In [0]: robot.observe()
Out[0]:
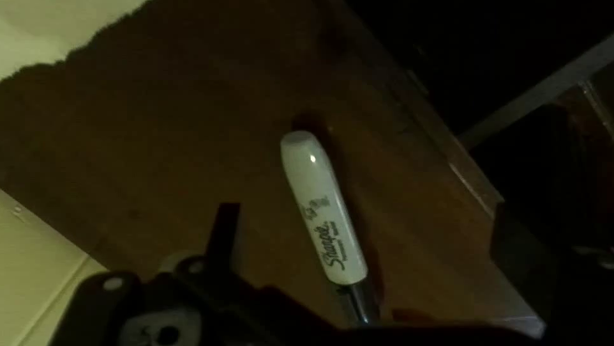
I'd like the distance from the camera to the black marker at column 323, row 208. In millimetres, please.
196

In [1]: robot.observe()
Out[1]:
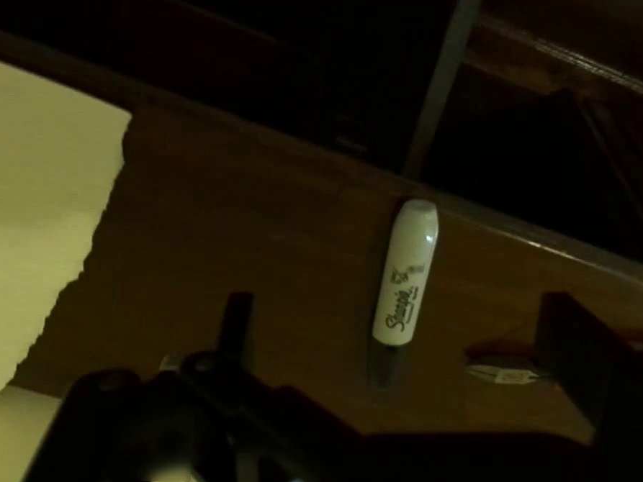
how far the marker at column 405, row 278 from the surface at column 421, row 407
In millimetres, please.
131

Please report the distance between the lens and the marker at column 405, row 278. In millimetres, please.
245

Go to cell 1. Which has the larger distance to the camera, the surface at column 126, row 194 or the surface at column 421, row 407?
surface at column 421, row 407

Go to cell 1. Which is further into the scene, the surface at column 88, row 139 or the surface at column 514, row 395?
surface at column 514, row 395

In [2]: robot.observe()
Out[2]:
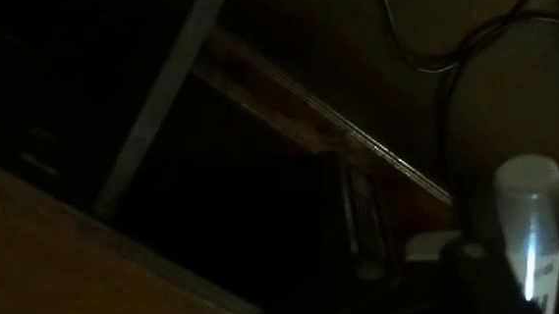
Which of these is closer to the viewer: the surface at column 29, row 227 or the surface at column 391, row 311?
surface at column 391, row 311

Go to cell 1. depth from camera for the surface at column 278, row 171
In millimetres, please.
226

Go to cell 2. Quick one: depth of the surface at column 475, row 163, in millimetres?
577

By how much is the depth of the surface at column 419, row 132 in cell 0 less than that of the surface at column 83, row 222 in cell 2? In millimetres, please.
120

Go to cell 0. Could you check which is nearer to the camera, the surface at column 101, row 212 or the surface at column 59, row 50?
surface at column 59, row 50

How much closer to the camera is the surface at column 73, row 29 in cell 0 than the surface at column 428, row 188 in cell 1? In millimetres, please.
45

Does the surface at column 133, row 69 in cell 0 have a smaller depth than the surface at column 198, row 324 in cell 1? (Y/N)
Y

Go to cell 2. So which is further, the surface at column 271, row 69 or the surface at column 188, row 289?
surface at column 271, row 69

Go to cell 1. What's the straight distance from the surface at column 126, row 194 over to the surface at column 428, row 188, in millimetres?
138

